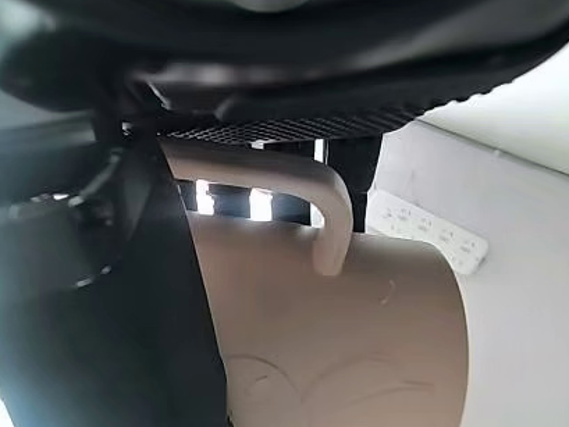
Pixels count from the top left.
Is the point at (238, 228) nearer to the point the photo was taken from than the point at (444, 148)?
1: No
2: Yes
2: Yes
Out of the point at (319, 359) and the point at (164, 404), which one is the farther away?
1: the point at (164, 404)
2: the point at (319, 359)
2: the point at (319, 359)
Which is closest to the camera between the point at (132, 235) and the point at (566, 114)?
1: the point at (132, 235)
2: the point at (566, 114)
1: the point at (132, 235)
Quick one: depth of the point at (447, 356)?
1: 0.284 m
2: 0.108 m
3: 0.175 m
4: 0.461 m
2: 0.108 m
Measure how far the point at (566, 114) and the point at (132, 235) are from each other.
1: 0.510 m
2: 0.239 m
1: 0.510 m
